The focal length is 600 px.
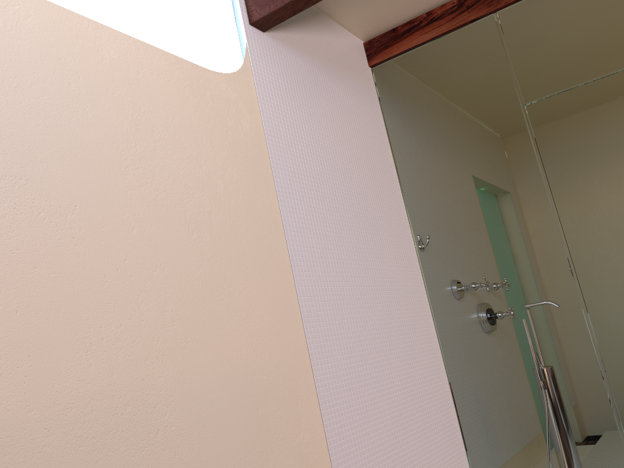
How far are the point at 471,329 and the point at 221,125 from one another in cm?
152

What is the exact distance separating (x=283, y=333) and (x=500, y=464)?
140cm

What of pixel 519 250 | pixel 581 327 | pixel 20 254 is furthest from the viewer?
pixel 519 250

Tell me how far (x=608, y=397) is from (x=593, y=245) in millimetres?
624

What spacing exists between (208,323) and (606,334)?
1694mm

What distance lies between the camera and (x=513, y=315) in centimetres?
265

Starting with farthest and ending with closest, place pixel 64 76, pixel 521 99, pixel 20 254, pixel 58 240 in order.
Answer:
pixel 521 99, pixel 64 76, pixel 58 240, pixel 20 254

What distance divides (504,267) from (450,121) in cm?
75

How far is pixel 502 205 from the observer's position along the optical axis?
271 centimetres

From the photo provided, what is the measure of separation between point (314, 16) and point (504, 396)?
6.35ft

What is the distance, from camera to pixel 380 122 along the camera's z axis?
10.1 feet

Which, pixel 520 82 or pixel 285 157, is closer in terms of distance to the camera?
pixel 285 157

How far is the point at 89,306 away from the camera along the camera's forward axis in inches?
52.6

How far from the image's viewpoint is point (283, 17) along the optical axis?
2.30 meters

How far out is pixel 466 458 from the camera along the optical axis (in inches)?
107

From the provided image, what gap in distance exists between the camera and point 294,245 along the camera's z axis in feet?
6.80

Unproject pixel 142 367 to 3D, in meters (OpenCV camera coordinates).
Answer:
(-0.40, 0.31, 1.41)

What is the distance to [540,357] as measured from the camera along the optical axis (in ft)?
8.43

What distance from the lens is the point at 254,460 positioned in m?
1.63

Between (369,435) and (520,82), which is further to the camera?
(520,82)

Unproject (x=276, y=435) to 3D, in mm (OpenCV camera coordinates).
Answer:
(-103, 582, 1724)

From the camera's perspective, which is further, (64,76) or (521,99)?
(521,99)

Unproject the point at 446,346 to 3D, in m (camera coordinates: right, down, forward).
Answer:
(0.63, 0.53, 2.81)
